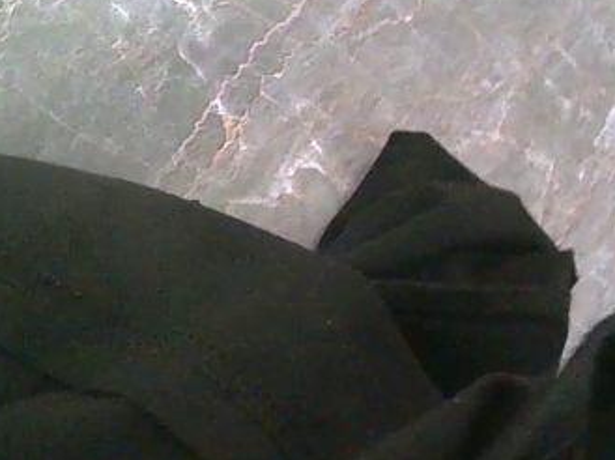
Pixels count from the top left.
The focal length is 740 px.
The range from the camera to the cloth seen at [94, 359] is 17.3 cm.
From the lens, pixel [197, 397] is about 16.8 cm away.
Looking through the camera, pixel [492, 182] is about 25.6 cm away.
The distance between the lens and pixel [107, 258] is 18.4 cm.
Pixel [120, 144] sits 22.9 cm from the camera.
